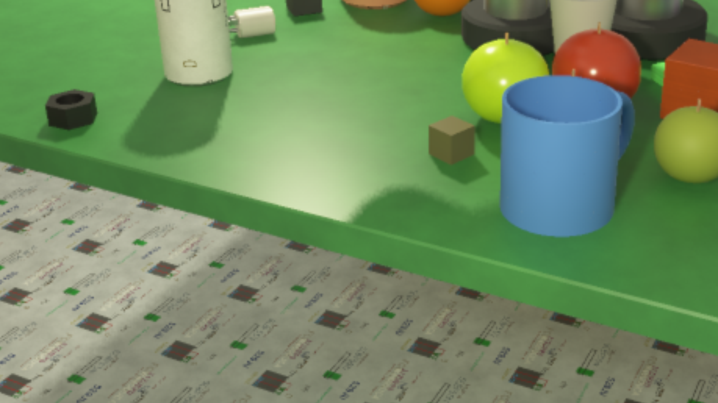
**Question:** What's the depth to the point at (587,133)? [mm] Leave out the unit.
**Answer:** 730

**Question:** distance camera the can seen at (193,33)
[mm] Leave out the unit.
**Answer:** 1005

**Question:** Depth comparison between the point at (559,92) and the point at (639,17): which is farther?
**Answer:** point at (639,17)

